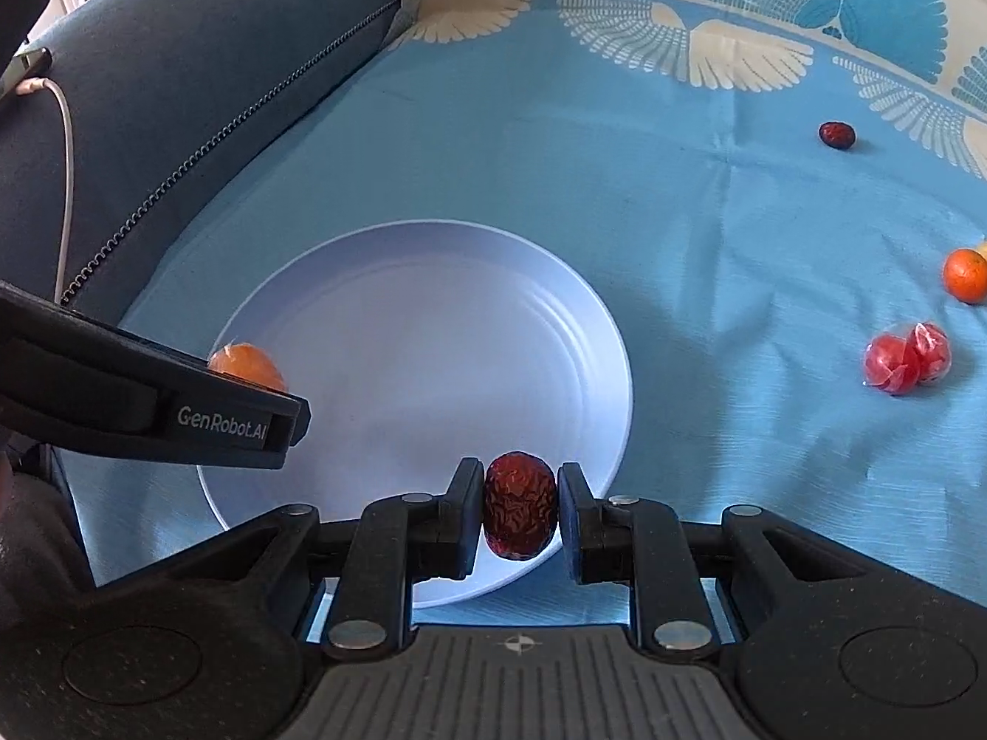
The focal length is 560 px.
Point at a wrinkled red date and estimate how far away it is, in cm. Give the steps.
Position in the image: (519, 504)
Edges: (520, 451), (520, 560)
Span in pixels = 560 - 451 = 109 px
True span ≈ 2.7 cm
Depth = focal length · true span / span in pixels = 560 · 2.7 / 109 = 13.9 cm
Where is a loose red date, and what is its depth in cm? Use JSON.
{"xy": [838, 134], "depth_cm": 36.3}
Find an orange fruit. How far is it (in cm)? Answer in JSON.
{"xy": [246, 364], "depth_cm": 19.1}
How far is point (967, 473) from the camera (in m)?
0.215
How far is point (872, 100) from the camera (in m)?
0.416
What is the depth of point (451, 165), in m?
0.355
